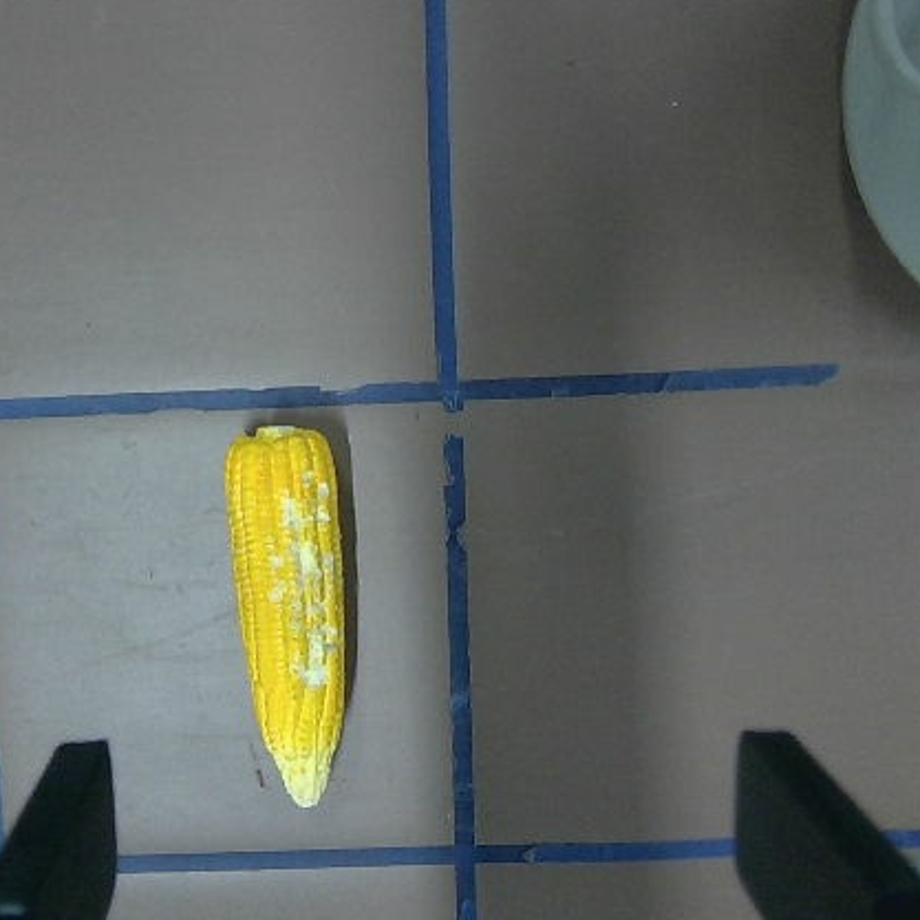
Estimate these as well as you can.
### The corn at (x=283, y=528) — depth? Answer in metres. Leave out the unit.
0.459

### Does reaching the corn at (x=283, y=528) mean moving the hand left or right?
left

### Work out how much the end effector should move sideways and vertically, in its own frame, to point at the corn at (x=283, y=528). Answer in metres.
0.039 to the left, then 0.036 down

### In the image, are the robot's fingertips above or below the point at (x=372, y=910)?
above

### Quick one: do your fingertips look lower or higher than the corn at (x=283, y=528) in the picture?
lower

